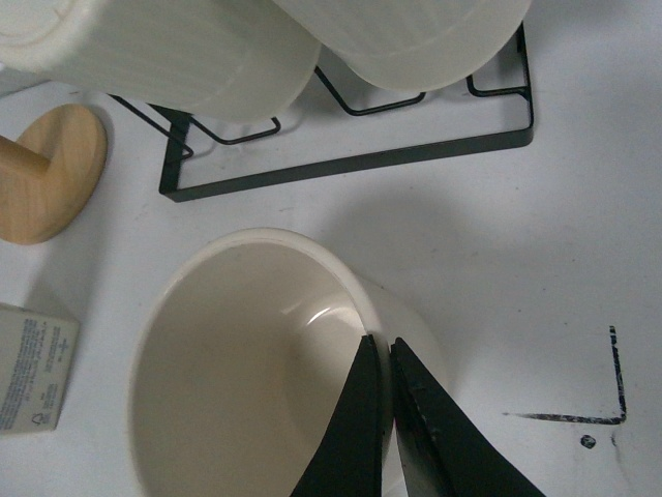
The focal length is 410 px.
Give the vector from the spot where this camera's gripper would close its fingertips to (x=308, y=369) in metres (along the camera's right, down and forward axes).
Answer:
(-0.018, 0.028, 0.081)

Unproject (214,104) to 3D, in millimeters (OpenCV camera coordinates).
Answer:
(-44, -56, 155)

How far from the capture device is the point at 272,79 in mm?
157

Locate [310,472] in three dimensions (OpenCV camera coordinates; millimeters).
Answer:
(-3, 33, 61)

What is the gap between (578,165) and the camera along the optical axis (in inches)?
7.21

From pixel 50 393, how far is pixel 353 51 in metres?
0.273

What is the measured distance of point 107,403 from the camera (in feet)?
0.827

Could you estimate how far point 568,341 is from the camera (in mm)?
165

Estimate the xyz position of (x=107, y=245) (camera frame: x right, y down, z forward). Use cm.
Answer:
(-16.3, -0.6, 29.6)

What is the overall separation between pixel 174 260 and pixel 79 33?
0.180 metres

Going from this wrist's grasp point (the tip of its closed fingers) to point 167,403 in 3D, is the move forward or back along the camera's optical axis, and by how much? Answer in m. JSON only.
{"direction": "forward", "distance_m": 0.038}

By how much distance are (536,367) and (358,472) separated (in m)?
0.133

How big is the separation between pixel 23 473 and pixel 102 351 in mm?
91

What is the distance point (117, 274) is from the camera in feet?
0.926

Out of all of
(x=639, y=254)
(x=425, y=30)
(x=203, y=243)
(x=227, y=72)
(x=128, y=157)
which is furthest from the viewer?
(x=128, y=157)

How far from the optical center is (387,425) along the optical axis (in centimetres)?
8.7

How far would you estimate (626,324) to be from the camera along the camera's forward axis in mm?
159

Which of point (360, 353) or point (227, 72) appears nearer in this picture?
point (360, 353)

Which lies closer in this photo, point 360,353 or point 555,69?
point 360,353

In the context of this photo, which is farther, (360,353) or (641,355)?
(641,355)

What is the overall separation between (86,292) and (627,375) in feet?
1.041

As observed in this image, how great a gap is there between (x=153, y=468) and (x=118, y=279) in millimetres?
188

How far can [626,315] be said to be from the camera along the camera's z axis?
6.28 inches

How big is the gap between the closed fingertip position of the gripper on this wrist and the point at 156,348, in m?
0.078

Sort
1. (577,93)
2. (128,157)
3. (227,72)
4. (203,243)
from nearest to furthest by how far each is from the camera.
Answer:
(227,72), (577,93), (203,243), (128,157)

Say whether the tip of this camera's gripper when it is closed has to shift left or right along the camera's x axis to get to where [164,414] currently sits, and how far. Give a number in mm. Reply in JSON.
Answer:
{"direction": "left", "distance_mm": 63}

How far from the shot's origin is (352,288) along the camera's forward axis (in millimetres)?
100
